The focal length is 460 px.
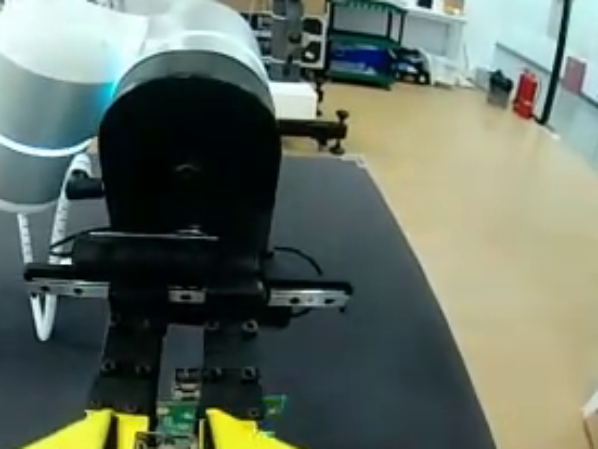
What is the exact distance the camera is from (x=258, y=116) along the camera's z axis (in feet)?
0.507

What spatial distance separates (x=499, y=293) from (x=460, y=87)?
3058 mm

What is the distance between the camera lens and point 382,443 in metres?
0.348

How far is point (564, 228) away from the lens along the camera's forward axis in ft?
7.373

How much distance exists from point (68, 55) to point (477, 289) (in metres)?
1.744

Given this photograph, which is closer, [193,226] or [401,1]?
[193,226]

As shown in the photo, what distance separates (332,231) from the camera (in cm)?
59.2

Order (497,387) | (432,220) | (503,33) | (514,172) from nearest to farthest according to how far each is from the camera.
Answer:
(497,387)
(432,220)
(514,172)
(503,33)

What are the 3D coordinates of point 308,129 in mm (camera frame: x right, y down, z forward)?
(62, -495, 2376)

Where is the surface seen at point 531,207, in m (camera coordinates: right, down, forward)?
(1.342, -0.114, 2.370)

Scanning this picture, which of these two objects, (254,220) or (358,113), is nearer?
(254,220)

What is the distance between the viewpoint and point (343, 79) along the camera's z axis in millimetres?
3662

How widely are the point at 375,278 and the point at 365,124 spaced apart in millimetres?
2568

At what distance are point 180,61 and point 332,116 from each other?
9.729ft

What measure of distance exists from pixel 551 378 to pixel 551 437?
0.249 m

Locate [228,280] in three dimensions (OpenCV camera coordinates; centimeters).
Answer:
(-2.7, 2.2, 17.6)

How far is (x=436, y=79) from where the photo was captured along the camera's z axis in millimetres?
4046

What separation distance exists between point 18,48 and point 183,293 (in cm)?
19.3

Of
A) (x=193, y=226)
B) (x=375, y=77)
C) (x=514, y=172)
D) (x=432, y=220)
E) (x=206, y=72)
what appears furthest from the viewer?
(x=375, y=77)

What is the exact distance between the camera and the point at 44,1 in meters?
0.247

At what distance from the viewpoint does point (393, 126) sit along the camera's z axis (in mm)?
3000

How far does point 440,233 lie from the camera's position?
2.015m

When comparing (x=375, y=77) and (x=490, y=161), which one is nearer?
(x=490, y=161)
